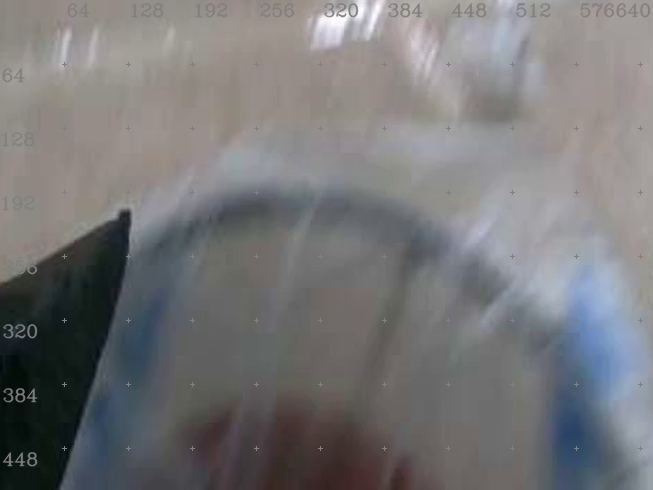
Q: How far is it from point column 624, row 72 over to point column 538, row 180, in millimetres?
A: about 213 millimeters
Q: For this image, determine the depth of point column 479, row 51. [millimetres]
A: about 754 millimeters
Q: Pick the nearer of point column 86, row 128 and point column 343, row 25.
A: point column 86, row 128
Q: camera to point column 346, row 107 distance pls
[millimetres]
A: about 670 millimeters
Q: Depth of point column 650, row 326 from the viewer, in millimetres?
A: about 633 millimeters
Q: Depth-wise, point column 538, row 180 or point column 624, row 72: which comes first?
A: point column 538, row 180
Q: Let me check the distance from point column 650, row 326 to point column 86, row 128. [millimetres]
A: about 528 millimeters
